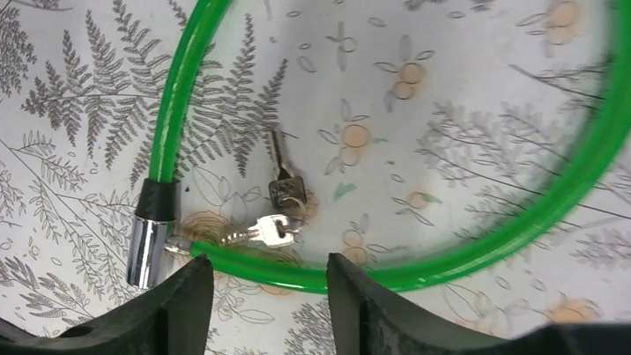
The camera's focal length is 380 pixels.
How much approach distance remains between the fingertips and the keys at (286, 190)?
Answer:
2.1 inches
